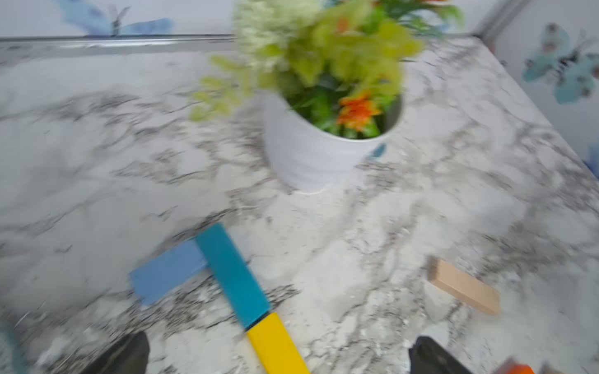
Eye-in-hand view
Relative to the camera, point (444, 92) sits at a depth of 49.9 centimetres.
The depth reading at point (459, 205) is 39.1 centimetres.
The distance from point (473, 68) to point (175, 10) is 53.5 centimetres.
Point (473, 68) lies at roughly 56.2 centimetres from the camera.
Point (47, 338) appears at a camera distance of 19.8 centimetres.
